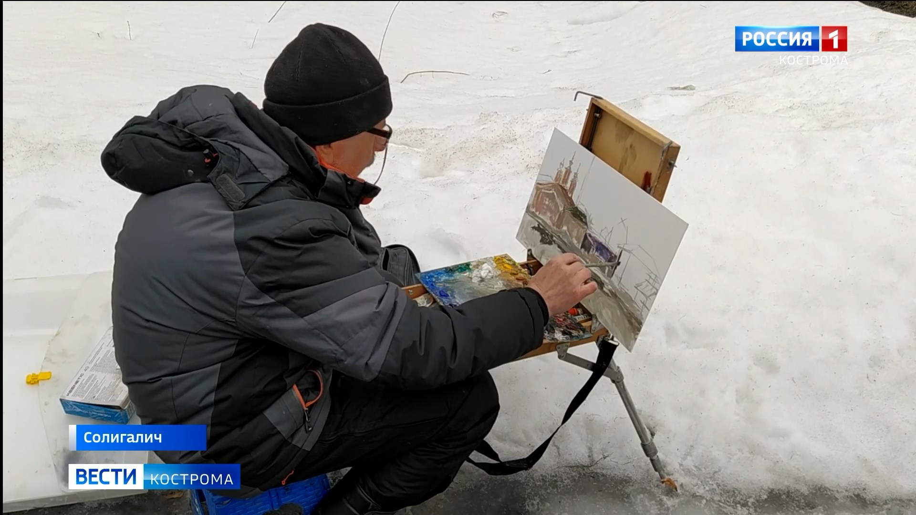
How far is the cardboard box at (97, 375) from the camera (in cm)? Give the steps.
Opposite edges: (109, 327), (109, 422)
Real span ≈ 31.1 cm
Span in pixels = 422 - 327 = 95 px
Focal length ≈ 660 px
Depth = focal length * real span / span in pixels = 660 * 31.1 / 95 = 216.1 cm
